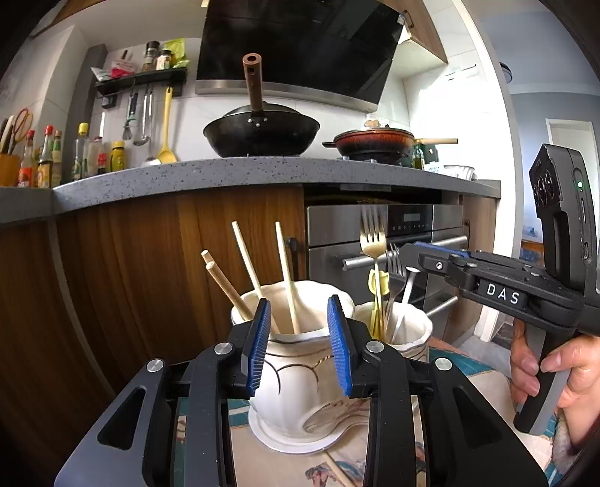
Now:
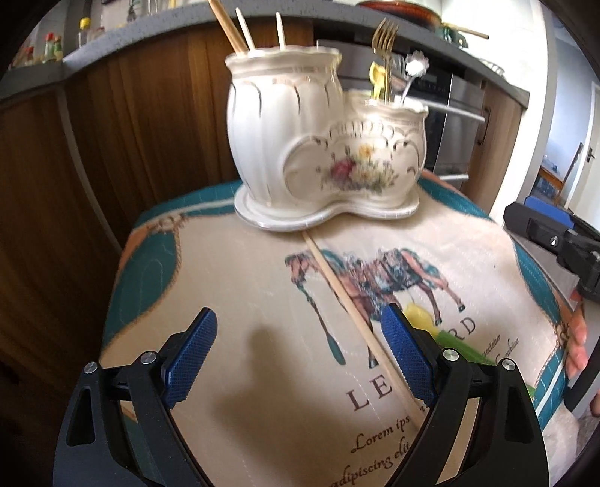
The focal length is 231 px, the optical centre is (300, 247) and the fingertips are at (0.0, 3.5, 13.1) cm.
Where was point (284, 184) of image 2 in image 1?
[302, 431]
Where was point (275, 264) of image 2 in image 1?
[298, 477]
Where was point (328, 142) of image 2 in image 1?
[343, 401]
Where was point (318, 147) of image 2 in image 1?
[334, 407]
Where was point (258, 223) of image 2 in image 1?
[278, 450]
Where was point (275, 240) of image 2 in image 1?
[293, 455]
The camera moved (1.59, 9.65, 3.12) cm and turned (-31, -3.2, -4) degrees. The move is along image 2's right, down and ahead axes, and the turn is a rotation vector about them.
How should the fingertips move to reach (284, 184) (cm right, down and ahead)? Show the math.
In image 1: (302, 431)
Lens distortion: too large to triangulate
Depth by eye ≈ 15.9 cm
Right of the camera ≈ -1.1 cm
Down from the camera ≈ -4.5 cm
From the fingertips = (right, down, depth) - fingertips = (-1.1, -4.5, 15.9) - (0.0, 3.5, 13.1) = (-1.1, -8.0, 2.8) cm
If I closed now, would that point be between the fingertips? no
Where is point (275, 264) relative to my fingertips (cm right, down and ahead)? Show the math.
In image 1: (298, 477)
Lens distortion: too large to triangulate
Depth by eye ≈ 18.1 cm
Right of the camera = (x - centre x) * depth / focal length = (275 - 300) * 18.1 / 231 = -2.0 cm
Down from the camera = (y - centre y) * depth / focal length = (264 - 247) * 18.1 / 231 = 1.3 cm
From the fingertips = (right, down, depth) - fingertips = (-2.0, 1.3, 18.1) - (0.0, 3.5, 13.1) = (-2.0, -2.2, 5.0) cm
If I closed now, would that point be between the fingertips? no
